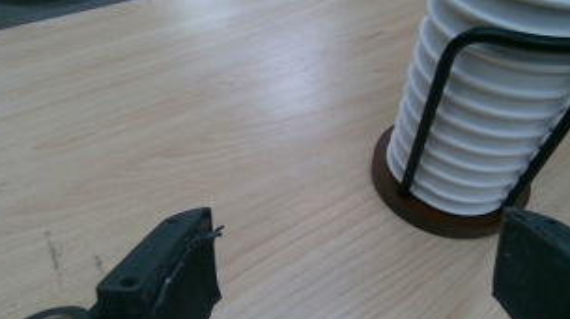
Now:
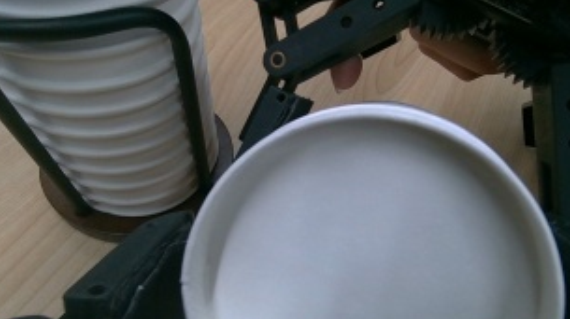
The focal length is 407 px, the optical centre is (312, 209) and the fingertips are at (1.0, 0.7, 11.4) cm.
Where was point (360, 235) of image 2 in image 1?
out of view
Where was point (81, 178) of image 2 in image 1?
[428, 162]
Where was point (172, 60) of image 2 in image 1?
out of view
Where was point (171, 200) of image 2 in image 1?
[475, 208]
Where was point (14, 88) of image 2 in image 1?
[447, 81]
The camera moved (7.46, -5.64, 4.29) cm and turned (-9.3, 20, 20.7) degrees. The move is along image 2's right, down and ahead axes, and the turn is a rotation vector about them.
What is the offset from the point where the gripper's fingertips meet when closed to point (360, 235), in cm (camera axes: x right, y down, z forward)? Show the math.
Match in image 1: out of view, so can't triangulate
Depth by eye ~ 7.4 cm
Right of the camera = (x - centre x) * depth / focal length = (360 - 312) * 7.4 / 407 = 0.9 cm
Down from the camera = (y - centre y) * depth / focal length = (235 - 209) * 7.4 / 407 = 0.5 cm
From the fingertips = (right, down, depth) - fingertips = (0.9, 0.5, 7.4) - (1.0, 0.7, 11.4) = (-0.1, -0.2, -4.0) cm
Between the fingers? maybe
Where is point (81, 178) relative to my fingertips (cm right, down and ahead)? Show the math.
Match in image 1: (428, 162)
Lens distortion: small
Without the rotation = (428, 162) rotated by (9.3, -20, -20.7) degrees = (251, 83)
Disparity in x = 251 - 81 = 170 px
Pixels from centre = 251 - 312 = -61 px
Depth = (focal length * move right - pixels from centre * move ahead) / disparity = (407 * 7.46 - (-61) * 4.29) / 170 = (3036.22 - (-261.69)) / 170 = 3297.91 / 170 = 19.4 cm
Right of the camera = (x - centre x) * depth / focal length = (81 - 312) * 19.4 / 407 = -11.0 cm
Down from the camera = (y - centre y) * depth / focal length = (178 - 209) * 19.4 / 407 = -1.5 cm
From the fingertips = (right, down, depth) - fingertips = (-11.0, -1.5, 19.4) - (1.0, 0.7, 11.4) = (-12.0, -2.2, 8.0) cm
Between the fingers? no
